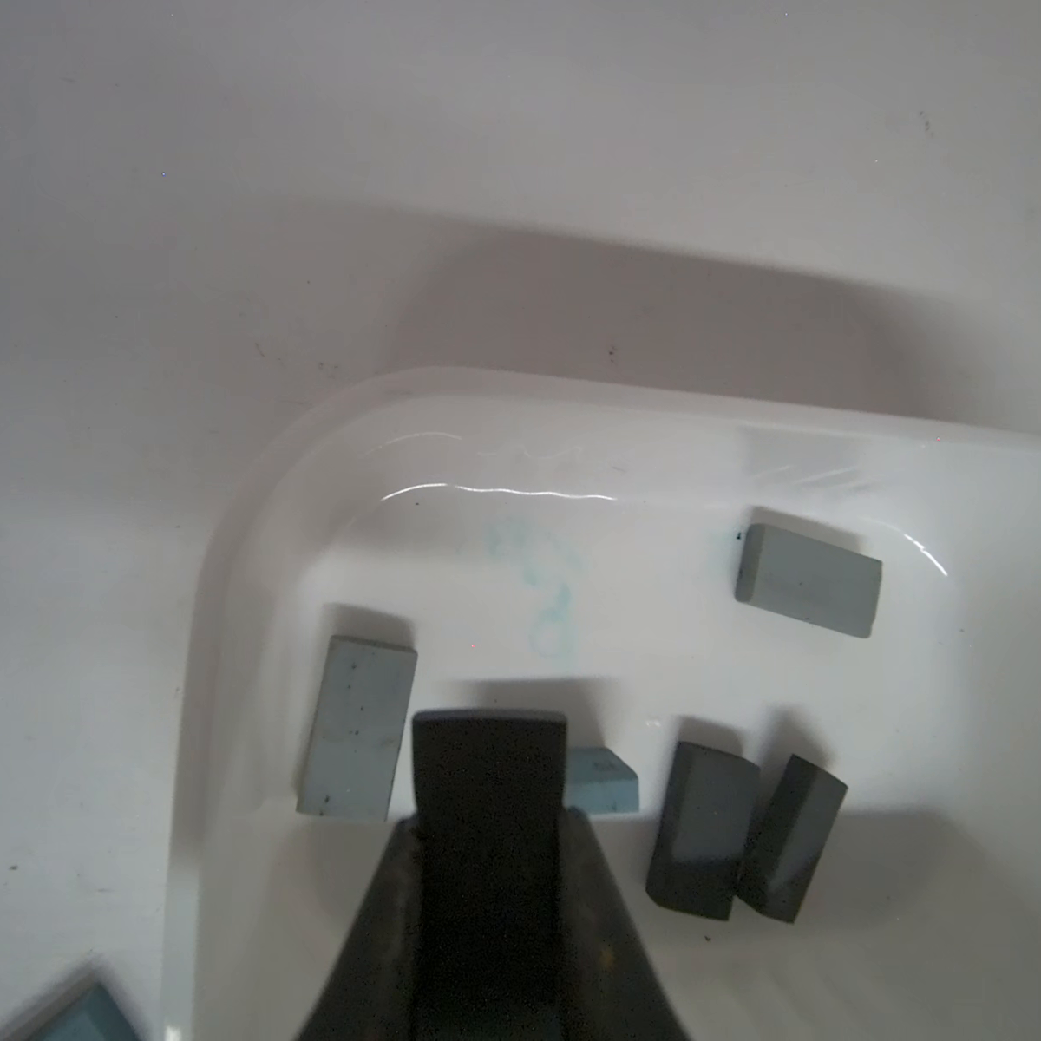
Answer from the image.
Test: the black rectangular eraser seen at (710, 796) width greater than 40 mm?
No
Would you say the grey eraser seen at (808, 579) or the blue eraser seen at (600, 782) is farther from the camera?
The farther one is the grey eraser.
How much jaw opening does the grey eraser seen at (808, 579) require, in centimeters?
I'd estimate 2.5 cm.
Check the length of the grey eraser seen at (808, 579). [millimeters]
It's about 49 mm long.
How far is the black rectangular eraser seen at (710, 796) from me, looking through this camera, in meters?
About 0.177 m from the camera.
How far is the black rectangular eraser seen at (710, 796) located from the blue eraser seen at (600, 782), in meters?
0.045 m or so.
